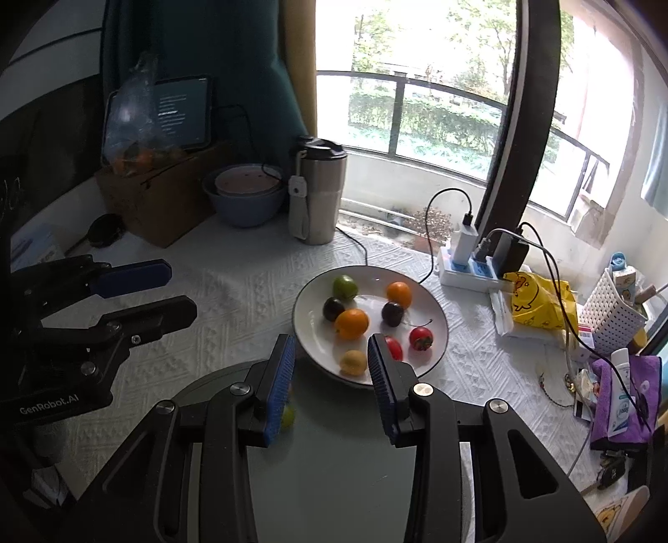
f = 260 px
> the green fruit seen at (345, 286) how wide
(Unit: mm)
In reality, the green fruit seen at (345, 286) is 31 mm wide.
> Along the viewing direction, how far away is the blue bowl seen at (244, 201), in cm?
The blue bowl seen at (244, 201) lies at roughly 38.4 cm from the camera.
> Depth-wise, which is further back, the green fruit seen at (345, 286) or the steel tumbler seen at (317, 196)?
Measured from the camera, the farther of the green fruit seen at (345, 286) and the steel tumbler seen at (317, 196) is the steel tumbler.
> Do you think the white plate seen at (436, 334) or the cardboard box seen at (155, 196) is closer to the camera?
Comparing how far the white plate seen at (436, 334) and the cardboard box seen at (155, 196) are from the camera, the nearer is the white plate.
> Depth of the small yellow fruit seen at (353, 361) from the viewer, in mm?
In camera coordinates, the small yellow fruit seen at (353, 361) has a depth of 233 mm.
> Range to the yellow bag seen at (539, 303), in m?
Looking through the camera, the yellow bag seen at (539, 303) is about 0.256 m away.
